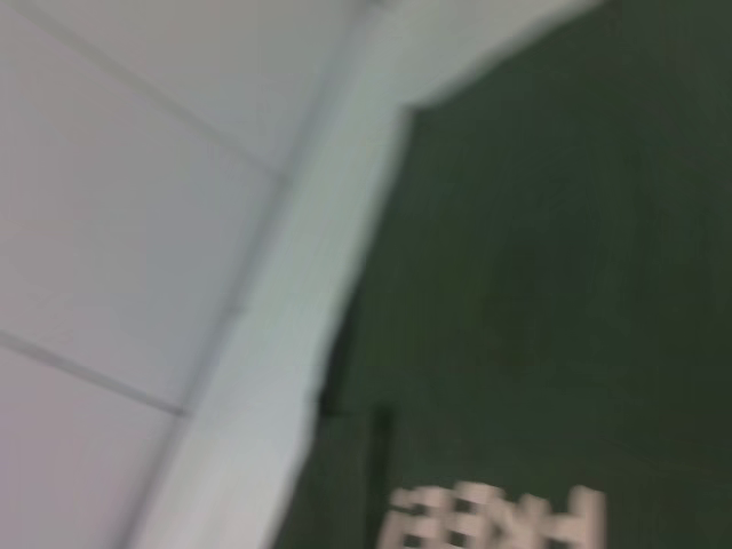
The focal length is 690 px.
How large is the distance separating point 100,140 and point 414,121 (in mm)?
437

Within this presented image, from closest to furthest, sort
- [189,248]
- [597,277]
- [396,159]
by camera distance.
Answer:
[597,277], [396,159], [189,248]

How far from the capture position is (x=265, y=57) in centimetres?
111.9

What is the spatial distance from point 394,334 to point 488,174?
0.569ft

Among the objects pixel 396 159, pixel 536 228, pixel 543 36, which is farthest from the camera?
pixel 396 159

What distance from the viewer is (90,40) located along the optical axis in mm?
966

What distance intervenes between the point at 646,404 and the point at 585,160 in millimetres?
225

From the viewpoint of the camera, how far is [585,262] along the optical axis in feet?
1.568

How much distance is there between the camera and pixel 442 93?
2.744 feet

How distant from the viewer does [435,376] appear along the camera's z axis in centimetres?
54.8

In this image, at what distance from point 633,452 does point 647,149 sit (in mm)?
223

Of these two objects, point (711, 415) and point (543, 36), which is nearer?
point (711, 415)

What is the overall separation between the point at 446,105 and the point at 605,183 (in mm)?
336

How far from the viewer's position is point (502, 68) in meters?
0.739

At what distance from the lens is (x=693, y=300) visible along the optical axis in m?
0.391

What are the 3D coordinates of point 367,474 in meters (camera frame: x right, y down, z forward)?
(-0.004, 0.157, 0.556)

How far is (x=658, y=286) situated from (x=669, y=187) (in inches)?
3.01

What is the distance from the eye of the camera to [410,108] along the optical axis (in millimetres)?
891

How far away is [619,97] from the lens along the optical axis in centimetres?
54.7

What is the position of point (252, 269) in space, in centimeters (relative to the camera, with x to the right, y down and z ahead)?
(-18.4, -1.2, 105.7)

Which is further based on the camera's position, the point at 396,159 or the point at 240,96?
the point at 240,96

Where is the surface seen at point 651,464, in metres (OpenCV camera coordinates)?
(0.144, 0.097, 0.361)

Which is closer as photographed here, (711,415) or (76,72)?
(711,415)
